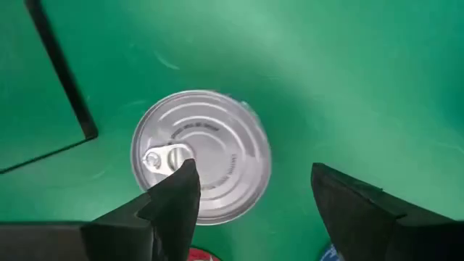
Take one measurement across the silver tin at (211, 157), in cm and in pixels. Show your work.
Real span ~ 8.4 cm
Edge pixels: (144, 115), (264, 190)
Apparent span = sqrt((264 - 144)**2 + (190 - 115)**2) = 142 px
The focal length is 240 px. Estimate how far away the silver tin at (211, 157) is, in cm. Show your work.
Depth = focal length * real span / apparent span = 240 * 8.4 / 142 = 14.2 cm
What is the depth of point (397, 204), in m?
0.066
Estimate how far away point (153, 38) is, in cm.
16.4
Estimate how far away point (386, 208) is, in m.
0.064
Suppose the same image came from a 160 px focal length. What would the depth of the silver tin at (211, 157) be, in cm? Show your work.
Depth = focal length * real span / apparent span = 160 * 8.4 / 142 = 9.5 cm
